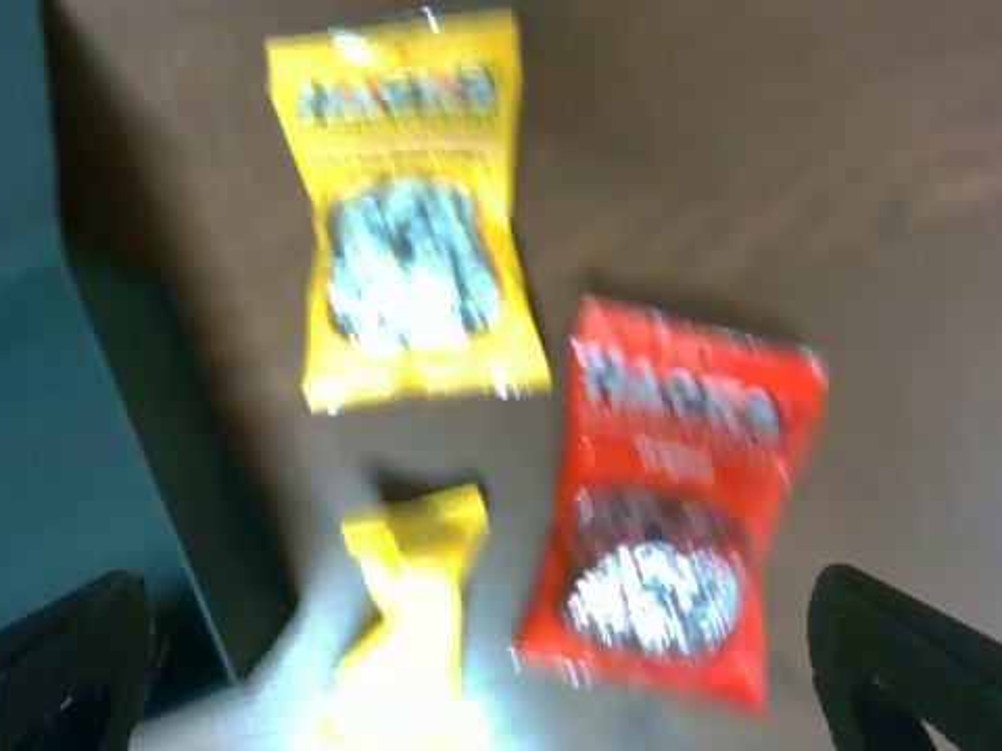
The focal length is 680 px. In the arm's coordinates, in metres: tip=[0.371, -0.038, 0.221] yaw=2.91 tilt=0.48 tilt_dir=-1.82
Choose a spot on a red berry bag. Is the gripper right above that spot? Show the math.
Red berry bag: at (694, 409)
Where the gripper would land: (468, 472)
Error right in the image ≈ 0.100 m
Error up in the image ≈ 0.031 m
Image right, in the arm's axes = (cos(yaw), sin(yaw)) = (cos(2.91), sin(2.91)) = (-0.973, 0.230)
Image up, in the arm's axes = (-sin(yaw), cos(yaw)) = (-0.230, -0.973)
Move = error right * image right + error up * image up = 0.100 * (-0.973, 0.230) + 0.031 * (-0.230, -0.973) = (-0.104, -0.007) m
New position = tip + move = (0.371, -0.038) + (-0.104, -0.007) = (0.267, -0.045) m
Length of the move = sqrt((-0.104)^2 + (-0.007)^2) = 0.104 m
Lined up (within 0.02 m)? 0.104 >= 0.02, so no
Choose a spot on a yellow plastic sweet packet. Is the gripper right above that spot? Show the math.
Yellow plastic sweet packet: at (397, 92)
Where the gripper would land: (468, 472)
Error right in the image ≈ -0.033 m
Error up in the image ≈ 0.169 m
Image right, in the arm's axes = (cos(yaw), sin(yaw)) = (cos(2.91), sin(2.91)) = (-0.973, 0.230)
Image up, in the arm's axes = (-sin(yaw), cos(yaw)) = (-0.230, -0.973)
Move = error right * image right + error up * image up = -0.033 * (-0.973, 0.230) + 0.169 * (-0.230, -0.973) = (-0.007, -0.172) m
New position = tip + move = (0.371, -0.038) + (-0.007, -0.172) = (0.364, -0.210) m
Length of the move = sqrt((-0.007)^2 + (-0.172)^2) = 0.172 m
Lined up (within 0.02 m)? 0.172 >= 0.02, so no
